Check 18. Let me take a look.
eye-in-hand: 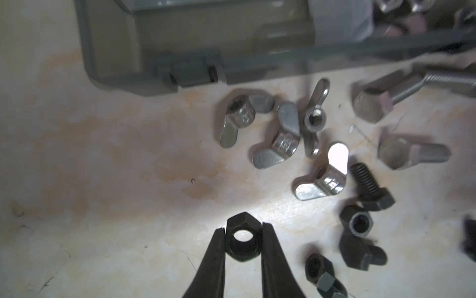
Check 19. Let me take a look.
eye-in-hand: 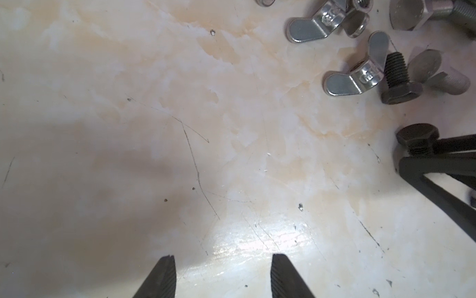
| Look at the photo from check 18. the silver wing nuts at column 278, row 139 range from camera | 0.123 metres |
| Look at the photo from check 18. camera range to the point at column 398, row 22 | 0.119 metres |
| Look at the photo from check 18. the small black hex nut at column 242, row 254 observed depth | 0.090 metres |
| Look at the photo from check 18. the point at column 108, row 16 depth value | 0.103 metres |
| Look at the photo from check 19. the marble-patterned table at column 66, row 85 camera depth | 0.117 metres |
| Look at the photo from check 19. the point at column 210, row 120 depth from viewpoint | 0.145 metres |
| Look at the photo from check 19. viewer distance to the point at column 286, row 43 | 0.164 metres |
